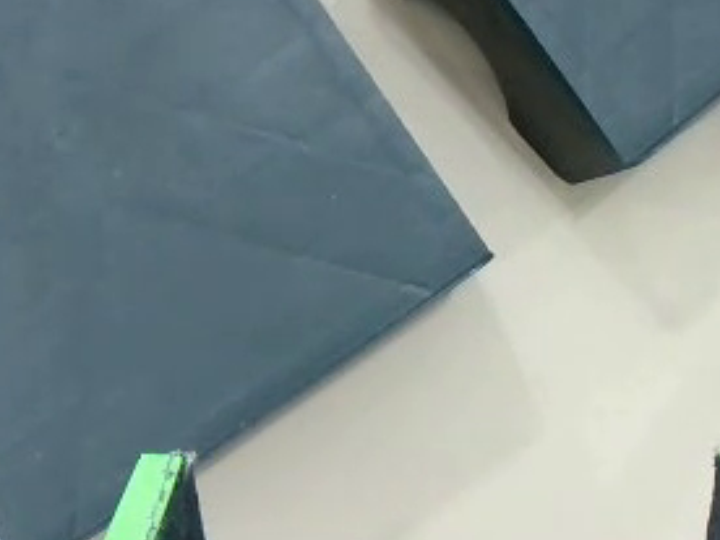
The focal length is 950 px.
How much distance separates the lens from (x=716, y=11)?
35.3cm

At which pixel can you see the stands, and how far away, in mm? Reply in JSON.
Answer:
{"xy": [90, 199], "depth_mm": 328}

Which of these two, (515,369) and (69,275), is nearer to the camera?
(69,275)

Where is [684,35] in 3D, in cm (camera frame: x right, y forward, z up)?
(12.9, 35.2, 9.3)

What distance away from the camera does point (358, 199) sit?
0.338m

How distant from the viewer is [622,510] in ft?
1.256

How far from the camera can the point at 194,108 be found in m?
0.331

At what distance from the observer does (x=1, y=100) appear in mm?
324

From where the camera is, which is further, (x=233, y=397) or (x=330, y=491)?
(x=330, y=491)

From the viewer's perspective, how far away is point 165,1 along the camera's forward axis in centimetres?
32.9

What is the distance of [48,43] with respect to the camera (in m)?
0.325

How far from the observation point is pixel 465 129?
417 mm

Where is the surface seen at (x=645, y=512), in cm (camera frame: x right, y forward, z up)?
(12.0, 38.2, -10.5)

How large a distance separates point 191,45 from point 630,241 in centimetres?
20.6

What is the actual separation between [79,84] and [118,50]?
0.019m

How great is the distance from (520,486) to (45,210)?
0.723 feet

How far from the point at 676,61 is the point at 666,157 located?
69mm

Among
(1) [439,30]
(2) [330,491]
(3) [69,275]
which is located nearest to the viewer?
(3) [69,275]
